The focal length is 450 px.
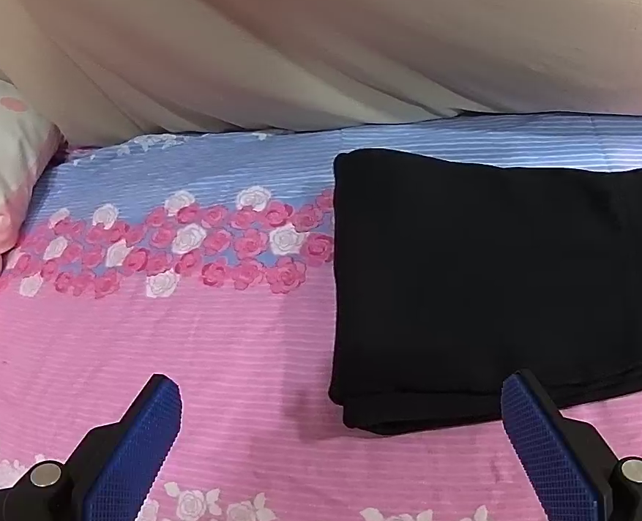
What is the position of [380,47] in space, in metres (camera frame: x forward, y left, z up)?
(0.356, -0.049, 0.183)

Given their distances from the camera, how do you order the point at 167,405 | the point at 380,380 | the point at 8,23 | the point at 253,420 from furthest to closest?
the point at 8,23
the point at 253,420
the point at 380,380
the point at 167,405

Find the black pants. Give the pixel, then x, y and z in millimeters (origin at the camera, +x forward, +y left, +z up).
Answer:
(517, 279), at (293, -136, -14)

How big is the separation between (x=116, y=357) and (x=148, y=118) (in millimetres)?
316

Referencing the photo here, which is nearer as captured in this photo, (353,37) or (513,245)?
(513,245)

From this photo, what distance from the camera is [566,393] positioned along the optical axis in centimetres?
26.2

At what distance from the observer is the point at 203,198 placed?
1.592 feet

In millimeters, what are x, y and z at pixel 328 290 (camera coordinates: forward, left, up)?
(379, -6, -25)

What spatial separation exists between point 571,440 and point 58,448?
0.402 m

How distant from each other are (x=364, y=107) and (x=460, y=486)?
37.2cm

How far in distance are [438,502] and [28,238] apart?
0.578 meters

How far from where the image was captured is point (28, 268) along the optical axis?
1.601 ft

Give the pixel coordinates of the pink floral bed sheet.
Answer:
(209, 353)

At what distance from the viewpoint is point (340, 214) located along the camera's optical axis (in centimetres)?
36.0

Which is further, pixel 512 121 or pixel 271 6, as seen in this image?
pixel 512 121

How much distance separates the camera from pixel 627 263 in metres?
0.273

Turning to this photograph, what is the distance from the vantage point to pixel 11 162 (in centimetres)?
48.4

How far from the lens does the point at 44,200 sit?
1.870ft

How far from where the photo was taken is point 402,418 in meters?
0.276
